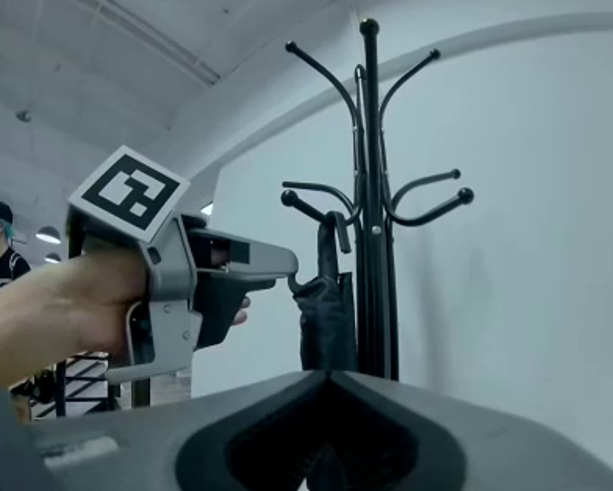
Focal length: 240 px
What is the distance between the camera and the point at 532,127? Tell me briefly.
Maybe 44.2 cm.
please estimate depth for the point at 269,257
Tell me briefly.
About 21.0 cm.
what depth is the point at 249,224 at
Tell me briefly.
107.4 cm from the camera.
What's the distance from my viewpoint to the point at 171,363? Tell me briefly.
The camera is 14.2 cm from the point at 171,363.
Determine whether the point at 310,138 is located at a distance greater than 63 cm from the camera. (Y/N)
Y
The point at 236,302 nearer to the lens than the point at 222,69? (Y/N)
Y
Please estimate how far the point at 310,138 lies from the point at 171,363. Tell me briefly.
Around 101.7 cm.
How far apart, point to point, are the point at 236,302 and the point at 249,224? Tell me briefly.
That's roughly 89.0 cm.
